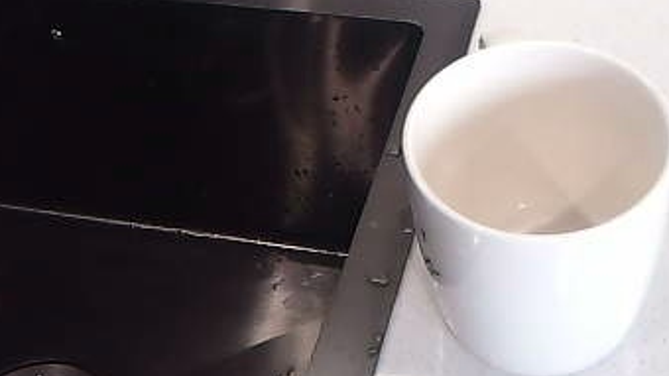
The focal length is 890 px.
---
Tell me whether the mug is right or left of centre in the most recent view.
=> right
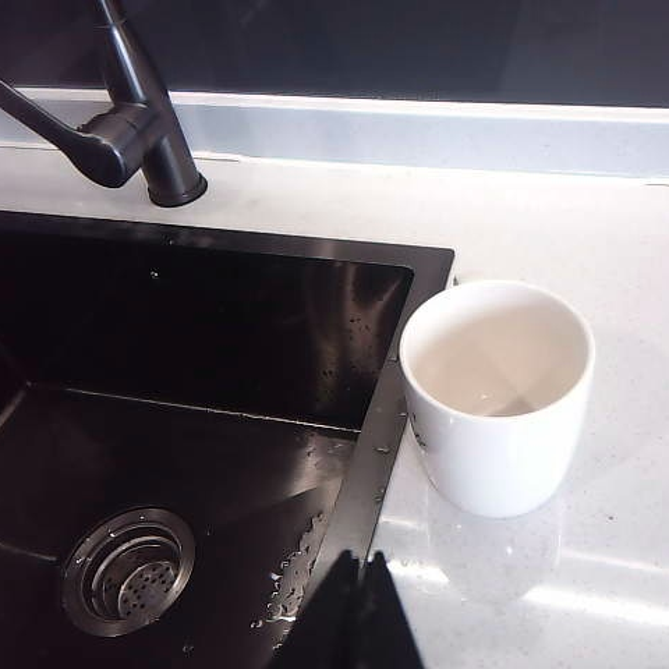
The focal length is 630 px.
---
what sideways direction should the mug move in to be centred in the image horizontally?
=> left
